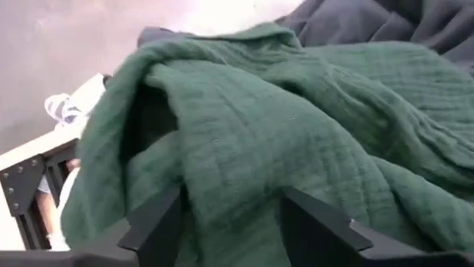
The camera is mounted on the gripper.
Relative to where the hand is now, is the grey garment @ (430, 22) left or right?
Right for the grey garment @ (430, 22).
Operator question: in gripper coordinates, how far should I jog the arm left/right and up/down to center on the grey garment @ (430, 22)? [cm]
It's 17 cm to the right and 8 cm up.
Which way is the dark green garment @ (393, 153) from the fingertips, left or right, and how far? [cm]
7 cm to the right.
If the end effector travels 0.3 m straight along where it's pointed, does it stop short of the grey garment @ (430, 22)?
No.
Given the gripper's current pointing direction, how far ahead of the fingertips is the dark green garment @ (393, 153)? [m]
Looks like 0.02 m.
